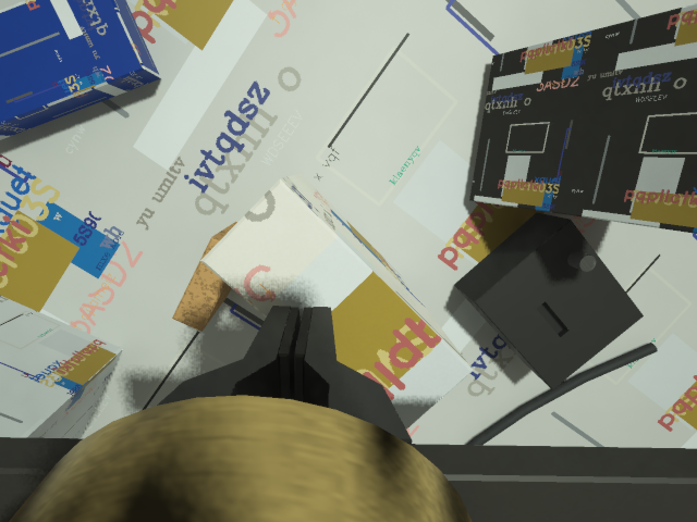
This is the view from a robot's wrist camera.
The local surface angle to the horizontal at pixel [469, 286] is 90°.
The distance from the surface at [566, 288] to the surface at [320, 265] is 0.151 m.
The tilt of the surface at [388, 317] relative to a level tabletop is 0°.
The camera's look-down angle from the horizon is 76°.
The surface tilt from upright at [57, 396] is 0°.
